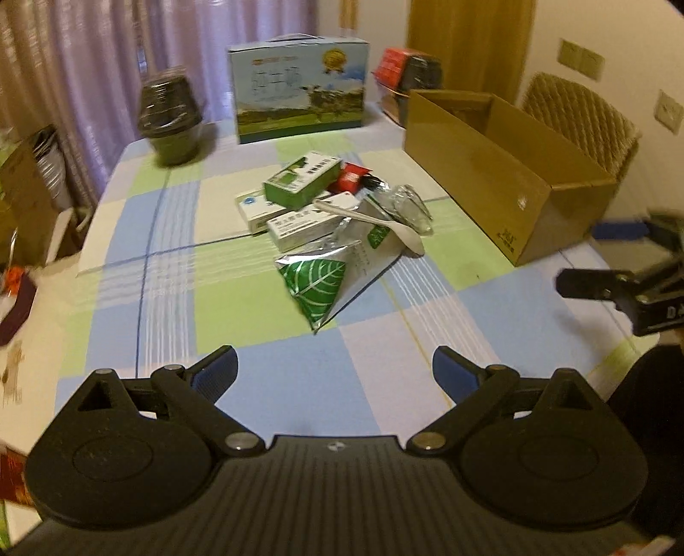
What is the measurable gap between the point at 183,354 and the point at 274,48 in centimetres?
52.7

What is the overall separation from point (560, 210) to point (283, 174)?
0.372 m

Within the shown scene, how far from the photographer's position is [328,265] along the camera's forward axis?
32.9 cm

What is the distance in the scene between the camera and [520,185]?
1.106 feet

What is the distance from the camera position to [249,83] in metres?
0.510

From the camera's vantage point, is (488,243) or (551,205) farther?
(488,243)

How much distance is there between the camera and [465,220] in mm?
456

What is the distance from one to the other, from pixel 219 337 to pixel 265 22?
4.784 ft

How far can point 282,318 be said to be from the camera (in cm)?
33.2

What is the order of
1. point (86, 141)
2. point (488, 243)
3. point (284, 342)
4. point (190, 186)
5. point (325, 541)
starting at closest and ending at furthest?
point (325, 541) → point (284, 342) → point (488, 243) → point (190, 186) → point (86, 141)

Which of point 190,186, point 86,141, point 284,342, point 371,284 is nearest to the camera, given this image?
point 284,342

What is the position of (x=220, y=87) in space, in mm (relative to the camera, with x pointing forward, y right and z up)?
(1287, -560, 896)

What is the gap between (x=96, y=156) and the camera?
1.203 m

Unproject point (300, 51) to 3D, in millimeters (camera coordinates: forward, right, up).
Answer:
(492, -67, 414)

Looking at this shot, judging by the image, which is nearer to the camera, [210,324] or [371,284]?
[210,324]

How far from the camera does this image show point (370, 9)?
76.7 centimetres

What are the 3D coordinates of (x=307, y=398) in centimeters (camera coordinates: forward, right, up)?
(27.1, -2.6, -11.3)

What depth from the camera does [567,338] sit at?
310mm

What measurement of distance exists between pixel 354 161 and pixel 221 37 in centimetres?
116.8

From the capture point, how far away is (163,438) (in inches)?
2.16

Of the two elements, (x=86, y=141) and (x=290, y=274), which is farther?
(x=86, y=141)

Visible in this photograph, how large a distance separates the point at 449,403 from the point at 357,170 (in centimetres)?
36.0

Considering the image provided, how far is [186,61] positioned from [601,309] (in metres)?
1.678
